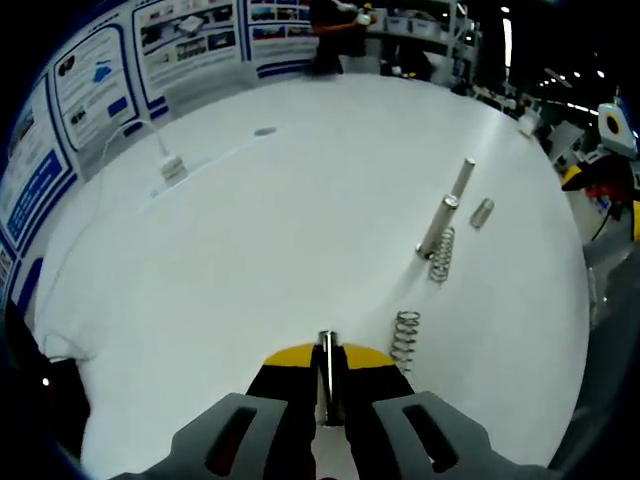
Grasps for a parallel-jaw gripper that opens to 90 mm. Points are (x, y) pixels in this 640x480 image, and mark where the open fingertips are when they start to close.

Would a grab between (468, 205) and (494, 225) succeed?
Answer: Yes

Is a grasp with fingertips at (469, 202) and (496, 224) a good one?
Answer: Yes

